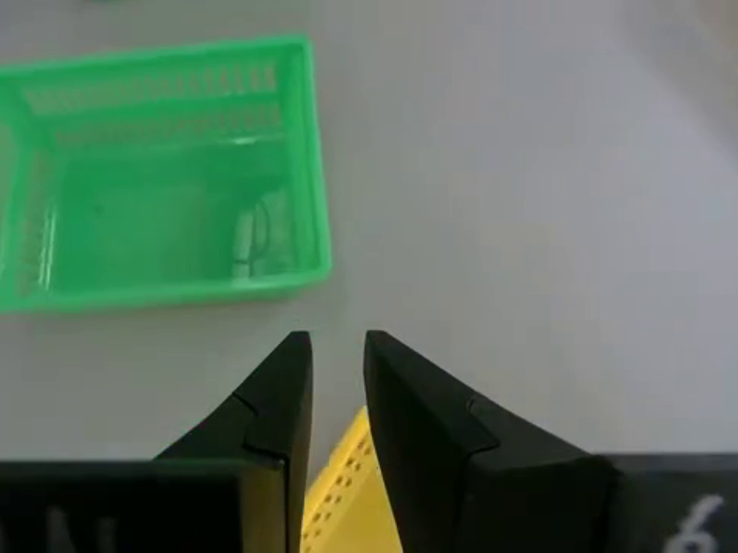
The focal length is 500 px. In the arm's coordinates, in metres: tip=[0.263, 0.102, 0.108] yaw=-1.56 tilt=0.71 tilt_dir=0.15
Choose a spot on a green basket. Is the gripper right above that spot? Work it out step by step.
Green basket: pixel (139, 192)
Going straight down, the gripper lands at: (358, 408)
Error right in the image ≈ -0.109 m
Error up in the image ≈ 0.107 m
Image right, in the arm's axes = (cos(yaw), sin(yaw)) = (cos(-1.56), sin(-1.56)) = (0.011, -1.000)
Image up, in the arm's axes = (-sin(yaw), cos(yaw)) = (1.000, 0.011)
Move = error right * image right + error up * image up = -0.109 * (0.011, -1.000) + 0.107 * (1.000, 0.011) = (0.106, 0.110) m
New position = tip + move = (0.263, 0.102) + (0.106, 0.110) = (0.369, 0.212) m
Distance to move = sqrt(0.106^2 + 0.110^2) = 0.153 m
Lined up (within 0.02 m)? 0.153 >= 0.02, so no
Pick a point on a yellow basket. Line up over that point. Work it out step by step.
Yellow basket: pixel (346, 524)
Going straight down, the gripper lands at: (358, 408)
Error right in the image ≈ -0.007 m
Error up in the image ≈ -0.047 m
Image right, in the arm's axes = (cos(yaw), sin(yaw)) = (cos(-1.56), sin(-1.56)) = (0.011, -1.000)
Image up, in the arm's axes = (-sin(yaw), cos(yaw)) = (1.000, 0.011)
Move = error right * image right + error up * image up = -0.007 * (0.011, -1.000) + (-0.047) * (1.000, 0.011) = (-0.047, 0.006) m
New position = tip + move = (0.263, 0.102) + (-0.047, 0.006) = (0.216, 0.108) m
Distance to move = sqrt((-0.047)^2 + 0.006^2) = 0.047 m
Already lined up (within 0.02 m)? 0.047 >= 0.02, so no
